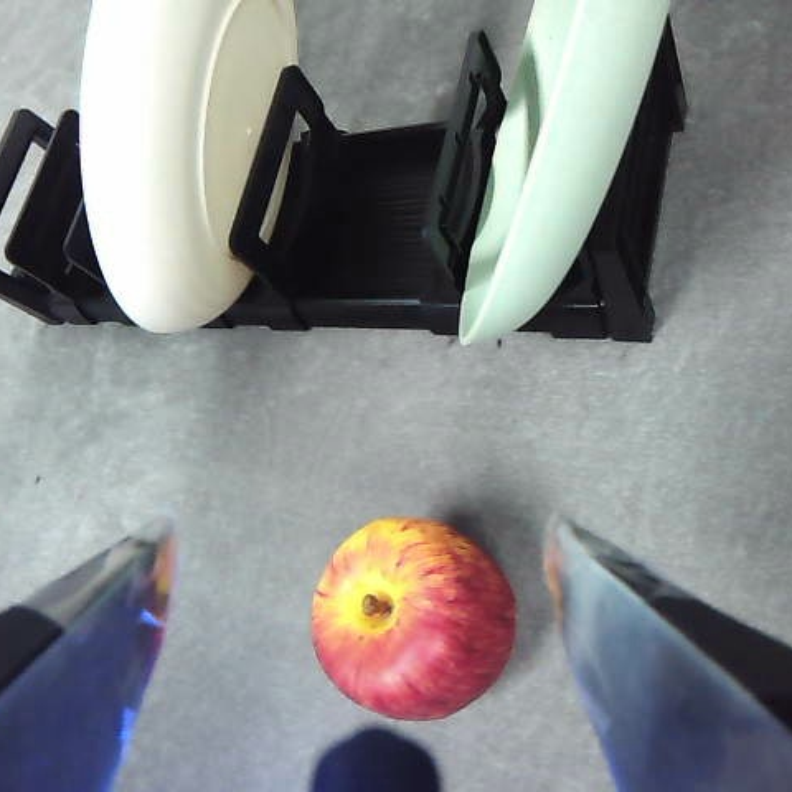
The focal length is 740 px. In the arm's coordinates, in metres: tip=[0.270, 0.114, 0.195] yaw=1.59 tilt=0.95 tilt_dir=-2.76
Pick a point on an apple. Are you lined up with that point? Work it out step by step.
Apple: pixel (414, 606)
Going straight down, the gripper lands at: (578, 676)
Gap right in the picture: about -0.040 m
Gap up in the picture: about 0.017 m
Picture right, in the arm's axes = (cos(yaw), sin(yaw)) = (cos(1.59), sin(1.59)) = (-0.019, 1.000)
Picture up, in the arm's axes = (-sin(yaw), cos(yaw)) = (-1.000, -0.019)
Move = gap right * picture right + gap up * picture up = -0.040 * (-0.019, 1.000) + 0.017 * (-1.000, -0.019) = (-0.016, -0.040) m
Target = tip + move = (0.270, 0.114) + (-0.016, -0.040) = (0.254, 0.074) m
Distance to move = sqrt((-0.016)^2 + (-0.040)^2) = 0.043 m
Lined up (within 0.02 m)? 0.043 >= 0.02, so no
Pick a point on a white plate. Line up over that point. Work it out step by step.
White plate: pixel (180, 75)
Going straight down, the gripper lands at: (578, 676)
Gap right in the picture: about -0.082 m
Gap up in the picture: about 0.189 m
Picture right, in the arm's axes = (cos(yaw), sin(yaw)) = (cos(1.59), sin(1.59)) = (-0.019, 1.000)
Picture up, in the arm's axes = (-sin(yaw), cos(yaw)) = (-1.000, -0.019)
Move = gap right * picture right + gap up * picture up = -0.082 * (-0.019, 1.000) + 0.189 * (-1.000, -0.019) = (-0.187, -0.086) m
Target = tip + move = (0.270, 0.114) + (-0.187, -0.086) = (0.083, 0.028) m
Distance to move = sqrt((-0.187)^2 + (-0.086)^2) = 0.206 m
Lined up before moving (within 0.02 m)? 0.206 >= 0.02, so no
